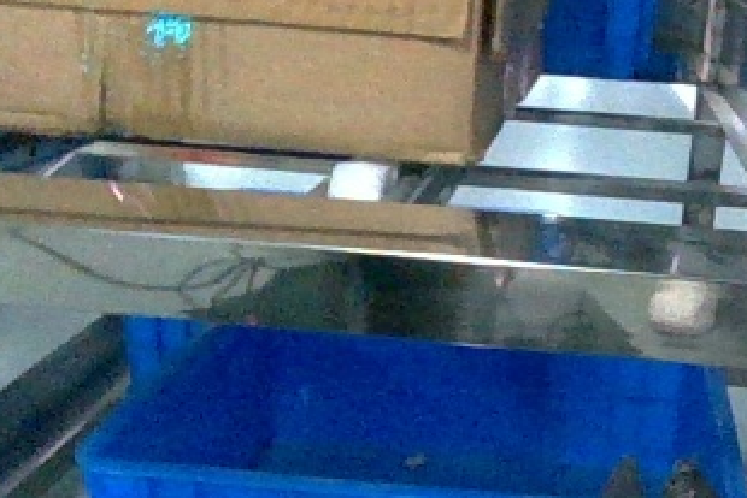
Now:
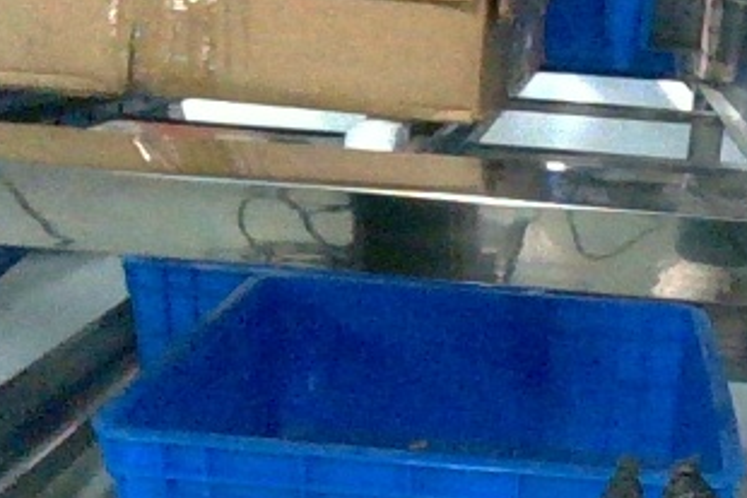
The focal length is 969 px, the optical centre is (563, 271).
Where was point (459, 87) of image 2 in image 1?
[450, 128]
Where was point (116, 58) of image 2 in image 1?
[88, 97]
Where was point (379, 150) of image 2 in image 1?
[367, 198]
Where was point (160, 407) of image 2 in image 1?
[145, 438]
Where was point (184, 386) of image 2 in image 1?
[172, 408]
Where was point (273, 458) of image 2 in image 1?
[262, 492]
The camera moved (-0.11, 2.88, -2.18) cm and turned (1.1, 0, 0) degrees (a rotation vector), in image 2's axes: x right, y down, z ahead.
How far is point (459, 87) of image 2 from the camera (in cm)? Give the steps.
Same point in image 1: (450, 128)
Lens distortion: small
With the camera's turn undone = (450, 128) rotated by (-1.1, 0, 0) degrees = (450, 147)
Disparity in y = 147 - 87 = 60 px
Pixels from centre = 147 - 271 = -124 px
Depth = (focal length * move down - pixels from centre * move ahead) / disparity = (969 * 2.88 - (-124) * (-2.18)) / 60 = (2790.72 - 270.32) / 60 = 2520.4 / 60 = 42.0 cm
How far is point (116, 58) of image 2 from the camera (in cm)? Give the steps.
Same point in image 1: (88, 97)
Lens distortion: small
With the camera's turn undone = (88, 97) rotated by (-1.1, 0, 0) degrees = (90, 116)
Disparity in y = 116 - 58 = 58 px
Pixels from centre = 116 - 271 = -155 px
Depth = (focal length * move down - pixels from centre * move ahead) / disparity = (969 * 2.88 - (-155) * (-2.18)) / 58 = (2790.72 - 337.9) / 58 = 2452.82 / 58 = 42.3 cm
